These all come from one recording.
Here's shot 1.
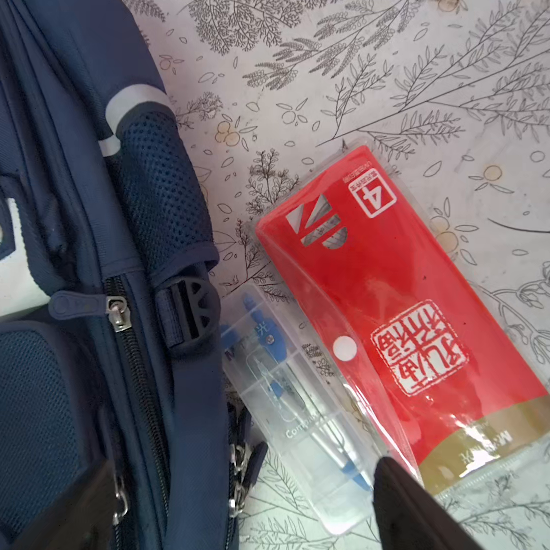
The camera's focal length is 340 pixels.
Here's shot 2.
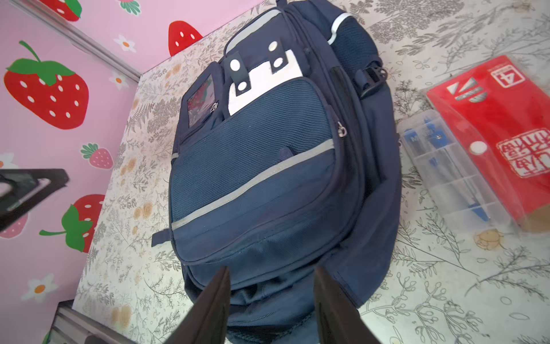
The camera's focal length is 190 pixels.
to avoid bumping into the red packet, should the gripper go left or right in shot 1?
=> Left
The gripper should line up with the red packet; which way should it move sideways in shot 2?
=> Right
